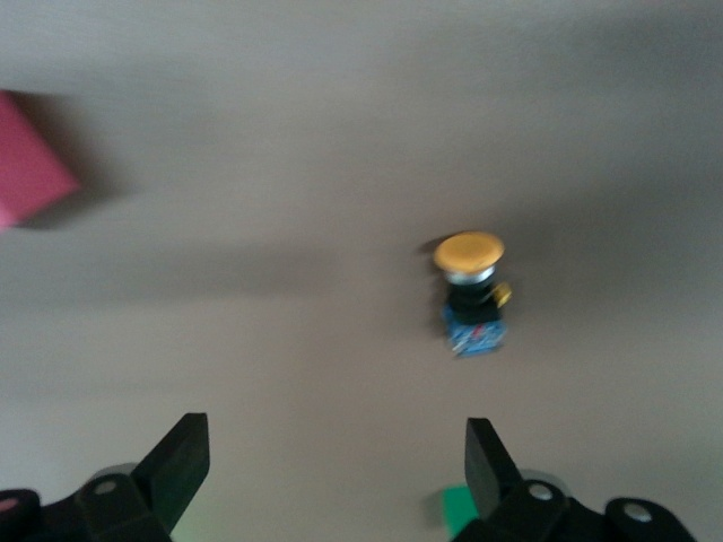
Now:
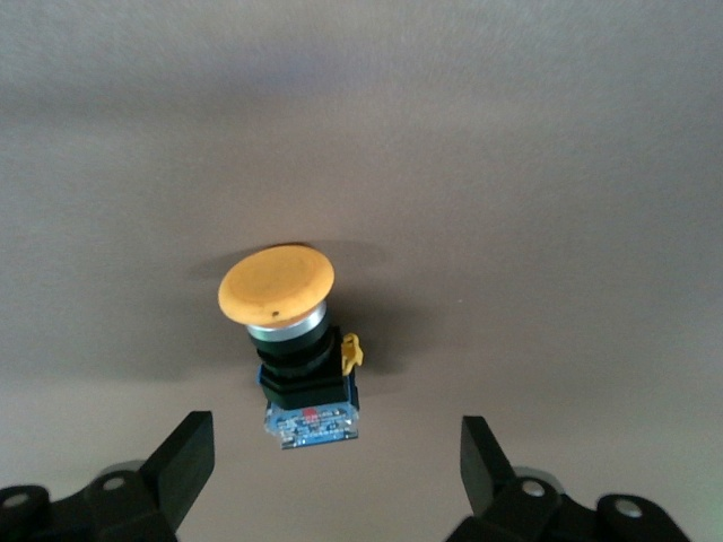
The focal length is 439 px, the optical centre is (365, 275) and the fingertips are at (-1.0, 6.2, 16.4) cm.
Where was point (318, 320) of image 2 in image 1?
[487, 273]
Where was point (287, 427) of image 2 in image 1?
[462, 341]
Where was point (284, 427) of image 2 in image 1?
[460, 341]
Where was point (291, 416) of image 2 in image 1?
[467, 332]
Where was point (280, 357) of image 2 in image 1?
[464, 294]
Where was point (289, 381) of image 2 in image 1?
[468, 309]
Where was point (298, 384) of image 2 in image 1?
[472, 311]
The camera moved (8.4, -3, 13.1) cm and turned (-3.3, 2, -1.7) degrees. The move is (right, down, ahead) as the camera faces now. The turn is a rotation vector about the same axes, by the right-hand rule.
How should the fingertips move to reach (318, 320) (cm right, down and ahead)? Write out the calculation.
Same point in image 1: (487, 273)
Lens distortion: small
Corrected for the turn = (487, 273) rotated by (3.3, -2, 1.7) degrees = (471, 251)
Disparity in x = 471 - 318 = 153 px
Pixels from centre = 471 - 365 = 106 px
Depth = (focal length * move right - pixels from centre * move ahead) / disparity = (439 * 8.4 - 106 * 13.1) / 153 = (3687.6 - 1388.6) / 153 = 2299 / 153 = 15.0 cm
Right of the camera = (x - centre x) * depth / focal length = (318 - 365) * 15.0 / 439 = -1.6 cm
Down from the camera = (y - centre y) * depth / focal length = (320 - 275) * 15.0 / 439 = 1.5 cm
Offset = (right, down, depth) - fingertips = (-1.6, 1.5, 15.0) - (-1.0, 6.2, 16.4) = (-0.6, -4.7, -1.4) cm
Is that point where the fingertips would close? no
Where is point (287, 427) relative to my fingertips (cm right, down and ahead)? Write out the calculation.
Same point in image 1: (462, 341)
Lens distortion: small
Corrected for the turn = (462, 341) rotated by (3.3, -2, 1.7) degrees = (444, 318)
Disparity in x = 444 - 287 = 157 px
Pixels from centre = 444 - 365 = 79 px
Depth = (focal length * move right - pixels from centre * move ahead) / disparity = (439 * 8.4 - 79 * 13.1) / 157 = (3687.6 - 1034.9) / 157 = 2652.7 / 157 = 16.9 cm
Right of the camera = (x - centre x) * depth / focal length = (287 - 365) * 16.9 / 439 = -3.0 cm
Down from the camera = (y - centre y) * depth / focal length = (427 - 275) * 16.9 / 439 = 5.9 cm
Offset = (right, down, depth) - fingertips = (-3.0, 5.9, 16.9) - (-1.0, 6.2, 16.4) = (-2.0, -0.3, 0.5) cm
Is that point where the fingertips would close? maybe
